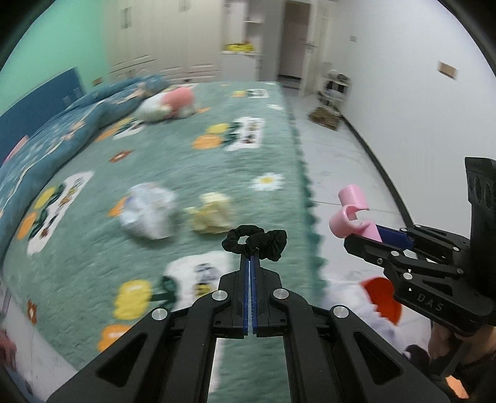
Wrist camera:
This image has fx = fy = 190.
Input: Let me know the length of the black scrunchie. [inches] Just the number.
Output: 1.7
Input: Which one is closer to the lens, the crumpled yellow paper ball or the green bedspread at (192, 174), in this image?
Output: crumpled yellow paper ball
